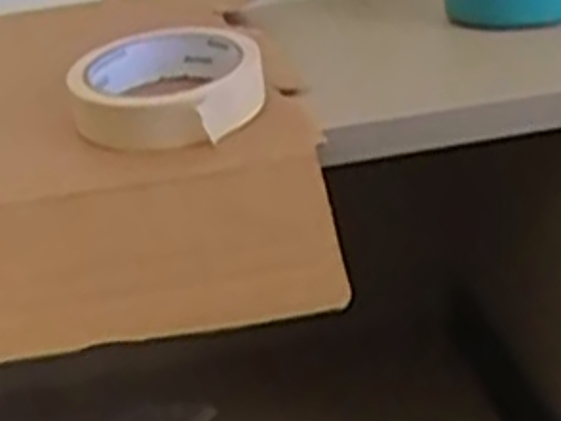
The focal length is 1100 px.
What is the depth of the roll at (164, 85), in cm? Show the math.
Opposite edges: (71, 101), (265, 77)
Real span ≈ 10.1 cm
Span in pixels = sqrt((265 - 71)^2 + (101 - 77)^2) = 195 px
Distance = focal length * real span / span in pixels = 1100 * 10.1 / 195 = 57.0 cm
